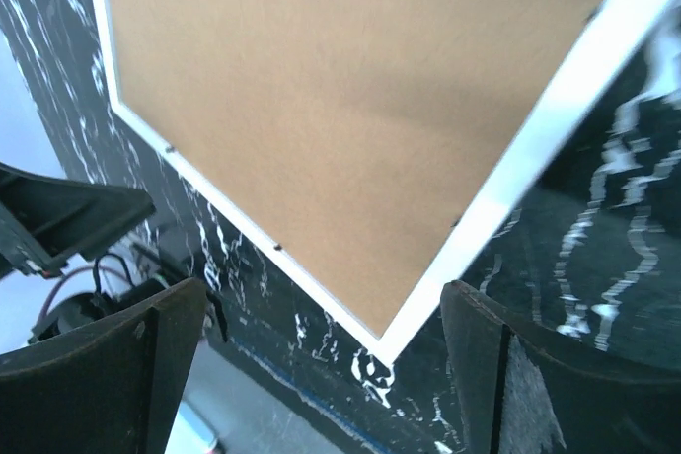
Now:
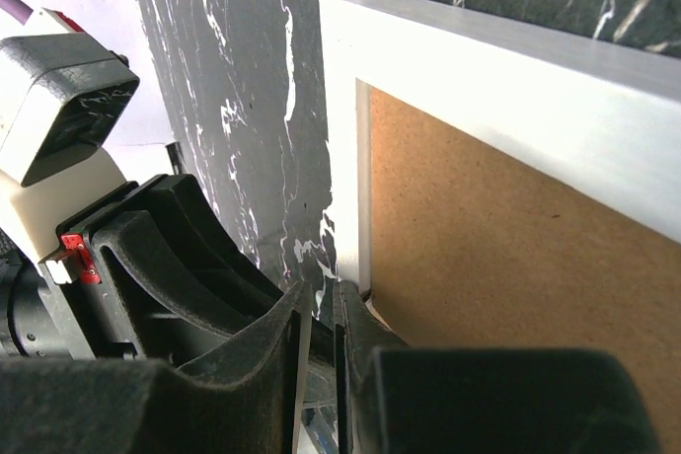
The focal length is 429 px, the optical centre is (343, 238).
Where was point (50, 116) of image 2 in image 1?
out of view
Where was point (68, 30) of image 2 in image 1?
out of view
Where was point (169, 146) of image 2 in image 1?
hidden
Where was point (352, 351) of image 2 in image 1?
on the gripper
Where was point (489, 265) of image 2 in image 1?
out of view
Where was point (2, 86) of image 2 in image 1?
out of view
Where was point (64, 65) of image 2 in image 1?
out of view
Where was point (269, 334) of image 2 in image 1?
on the gripper
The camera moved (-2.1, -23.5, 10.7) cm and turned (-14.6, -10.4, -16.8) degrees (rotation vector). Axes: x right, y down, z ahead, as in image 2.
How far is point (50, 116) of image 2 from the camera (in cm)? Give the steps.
Same point in image 1: out of view, so can't triangulate
Estimated depth ~ 12.6 cm
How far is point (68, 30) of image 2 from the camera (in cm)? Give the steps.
Same point in image 1: out of view, so can't triangulate
Estimated depth ~ 14.8 cm
